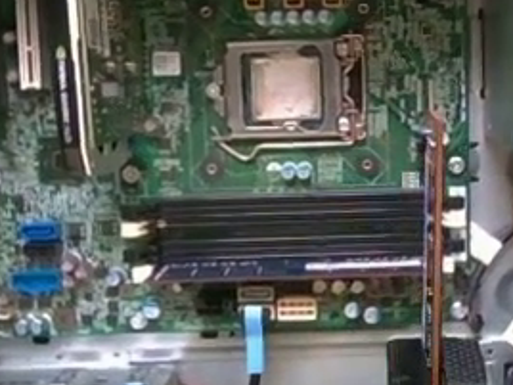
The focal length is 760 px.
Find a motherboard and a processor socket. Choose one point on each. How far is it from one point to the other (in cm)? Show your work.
Motherboard: pixel (209, 54), depth ≈ 36.3 cm
Processor socket: pixel (289, 89), depth ≈ 36.0 cm
Gap in the image plane ≈ 4.2 cm
Depth gap = 36.3 - 36.0 = 0.3 cm
Distance = sqrt(gap in the image plane^2 + depth gap^2) = sqrt(4.2^2 + 0.3^2) = 4.2 cm
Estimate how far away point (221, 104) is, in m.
0.362
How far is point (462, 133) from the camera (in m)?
0.370
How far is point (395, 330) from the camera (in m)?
0.386
